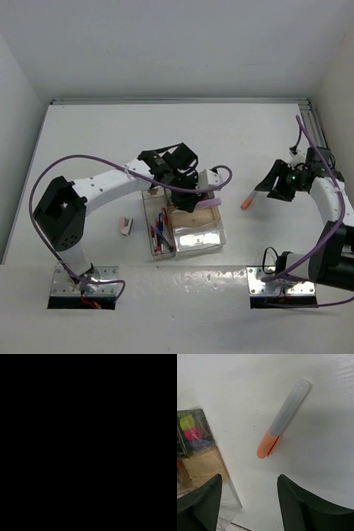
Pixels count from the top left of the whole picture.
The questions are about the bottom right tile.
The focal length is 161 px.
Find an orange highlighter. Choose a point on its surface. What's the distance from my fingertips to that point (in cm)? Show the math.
Where the fingertips would meet: at (249, 477), depth ≈ 14.9 cm
Orange highlighter: at (282, 419), depth ≈ 20.3 cm
Ahead = object depth - fingertip depth = 20.3 - 14.9 = 5.4 cm
Right of the fingertips ≈ 4.1 cm
Down from the fingertips ≈ -6.5 cm
Distance = √(ahead² + right² + down²) = √(5.4² + 4.1² + (-6.5)²) = 9.4 cm
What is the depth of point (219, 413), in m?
0.276
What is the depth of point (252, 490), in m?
0.303
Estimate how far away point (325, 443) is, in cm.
19.5
